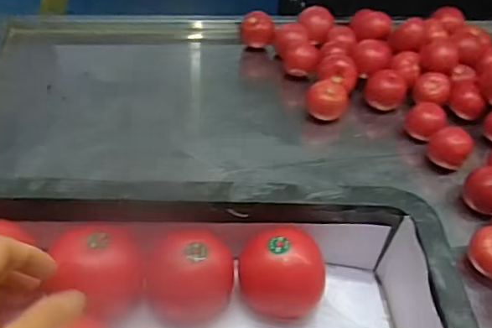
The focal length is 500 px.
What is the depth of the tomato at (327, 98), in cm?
85.3
